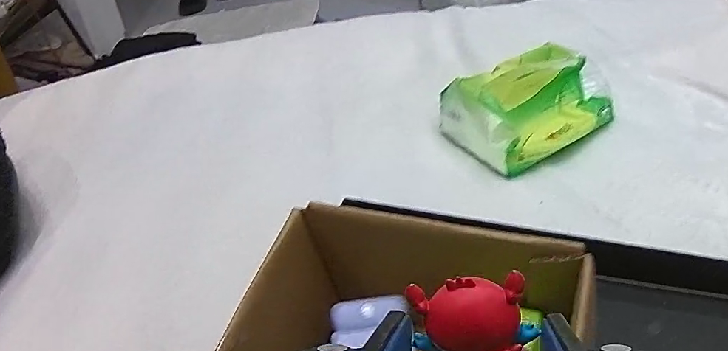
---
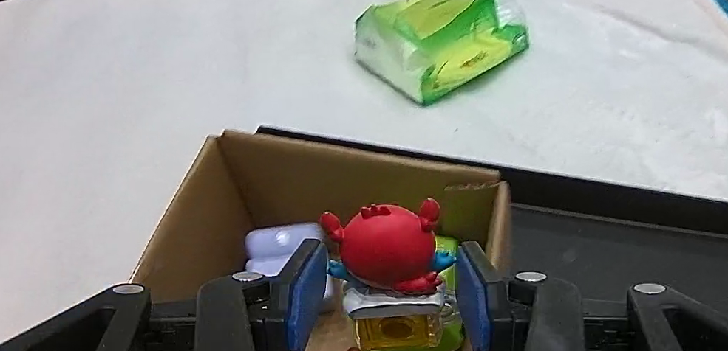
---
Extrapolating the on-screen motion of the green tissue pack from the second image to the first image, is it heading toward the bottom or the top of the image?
The bottom.
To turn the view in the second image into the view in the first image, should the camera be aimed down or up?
Up.
